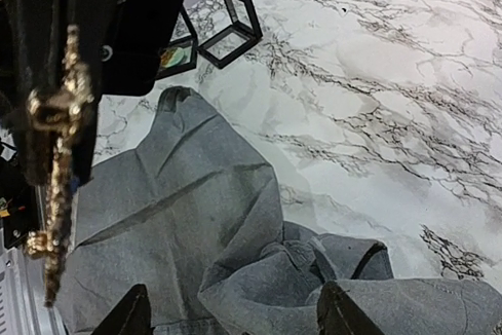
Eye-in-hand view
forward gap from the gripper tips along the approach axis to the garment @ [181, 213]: 0.177 meters
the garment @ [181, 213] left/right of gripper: Left
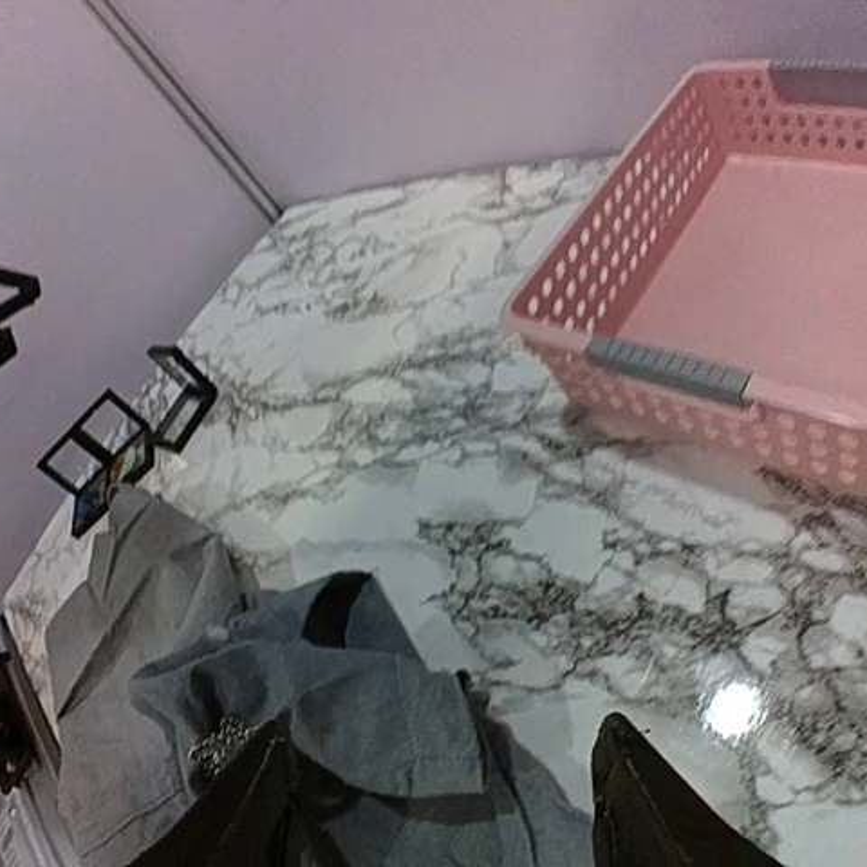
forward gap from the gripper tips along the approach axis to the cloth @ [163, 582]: 0.243 meters
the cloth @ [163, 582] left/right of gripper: Left
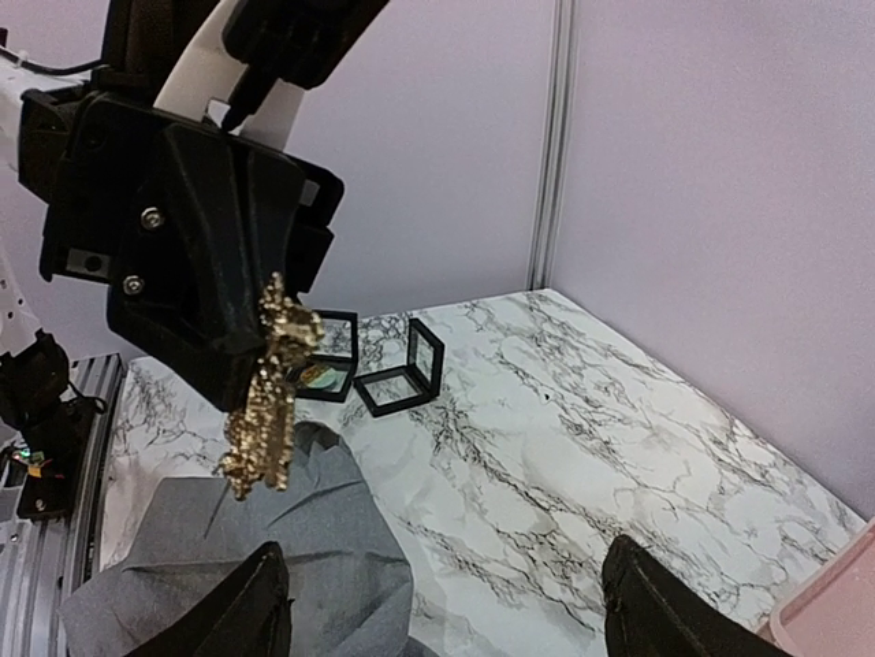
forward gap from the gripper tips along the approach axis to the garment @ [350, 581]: 0.113 meters
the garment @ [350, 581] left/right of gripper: Left
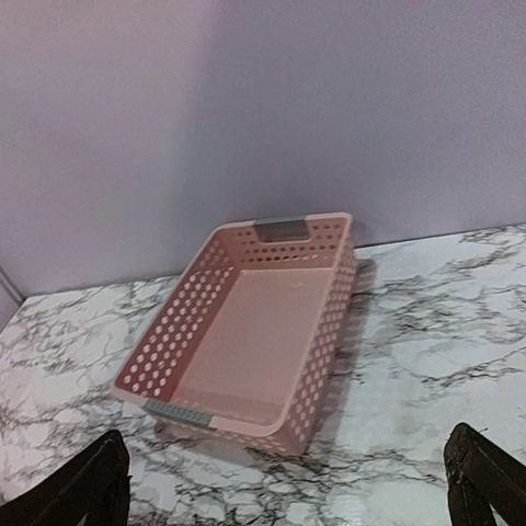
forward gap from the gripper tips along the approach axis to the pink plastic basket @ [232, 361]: 0.289 meters
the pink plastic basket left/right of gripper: Left
